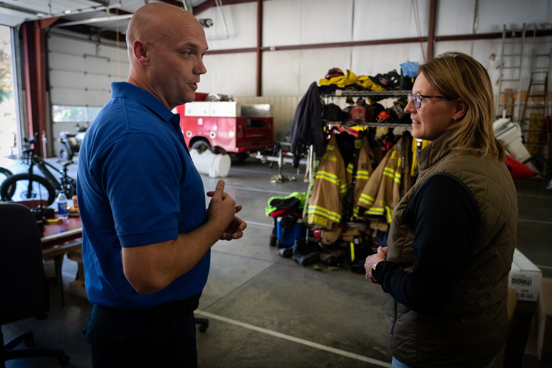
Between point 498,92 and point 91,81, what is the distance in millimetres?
14750

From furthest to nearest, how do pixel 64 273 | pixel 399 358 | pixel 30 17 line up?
pixel 30 17, pixel 64 273, pixel 399 358

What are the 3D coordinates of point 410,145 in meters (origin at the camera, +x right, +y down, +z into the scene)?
(1.61, -0.47, 4.64)

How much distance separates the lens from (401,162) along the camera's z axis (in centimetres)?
457

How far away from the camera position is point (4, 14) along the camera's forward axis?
10.2 m

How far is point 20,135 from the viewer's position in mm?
13220

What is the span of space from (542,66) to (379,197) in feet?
33.7

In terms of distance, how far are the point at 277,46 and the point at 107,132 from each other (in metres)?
15.0

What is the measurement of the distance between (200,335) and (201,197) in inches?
92.2

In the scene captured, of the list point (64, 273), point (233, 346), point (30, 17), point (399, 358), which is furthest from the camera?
point (30, 17)

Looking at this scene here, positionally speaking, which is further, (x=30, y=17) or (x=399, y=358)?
(x=30, y=17)

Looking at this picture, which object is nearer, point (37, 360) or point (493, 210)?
point (493, 210)

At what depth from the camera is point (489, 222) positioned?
3.76ft

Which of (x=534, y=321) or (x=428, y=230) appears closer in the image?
(x=428, y=230)

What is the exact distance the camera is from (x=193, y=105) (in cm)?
1270

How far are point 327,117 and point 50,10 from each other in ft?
26.6

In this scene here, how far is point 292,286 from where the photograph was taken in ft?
13.8

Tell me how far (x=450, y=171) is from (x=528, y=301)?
8.91 ft

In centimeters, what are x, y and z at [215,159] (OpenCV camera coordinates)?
(-167, -68, 1068)

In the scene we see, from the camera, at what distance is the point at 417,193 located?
1.22 metres

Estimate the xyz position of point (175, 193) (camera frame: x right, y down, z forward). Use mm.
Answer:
(-265, 24, 1029)

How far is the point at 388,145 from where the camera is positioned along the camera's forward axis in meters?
5.15

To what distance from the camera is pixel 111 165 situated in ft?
3.15
